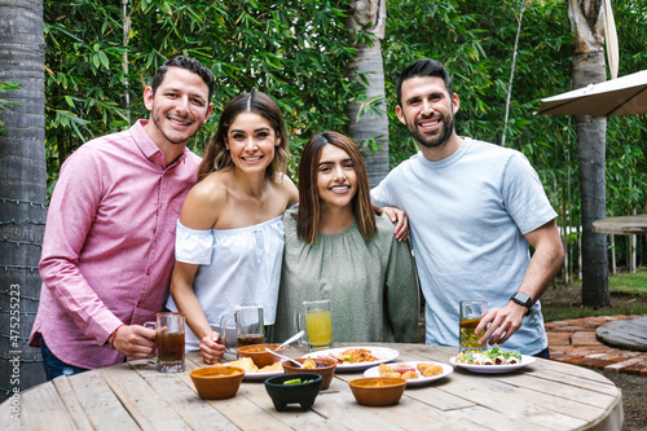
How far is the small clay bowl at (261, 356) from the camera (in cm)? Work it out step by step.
Edges: (236, 351), (276, 346)
Actual size ≈ 12.3 cm
Size in pixels = √((276 − 236)² + (351 − 346)²) = 40 px
Focal length ≈ 630 px
Depth = focal length × actual size ÷ size in pixels = 630 × 12.3 ÷ 40 = 193.7 cm
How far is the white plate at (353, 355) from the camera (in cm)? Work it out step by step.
Edges: (302, 358), (398, 351)
Actual size ≈ 30.9 cm
Size in pixels = √((398 − 302)² + (358 − 351)²) = 96 px
Depth = focal length × actual size ÷ size in pixels = 630 × 30.9 ÷ 96 = 202.8 cm
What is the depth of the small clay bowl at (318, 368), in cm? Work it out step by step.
Edges: (284, 360), (331, 382)
Actual size ≈ 13.9 cm
Size in pixels = √((331 − 284)² + (382 − 360)²) = 52 px
Depth = focal length × actual size ÷ size in pixels = 630 × 13.9 ÷ 52 = 168.4 cm
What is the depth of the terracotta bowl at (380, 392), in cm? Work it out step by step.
Edges: (349, 386), (406, 386)
Actual size ≈ 13.9 cm
Size in pixels = 406 − 349 = 57 px
Depth = focal length × actual size ÷ size in pixels = 630 × 13.9 ÷ 57 = 153.6 cm
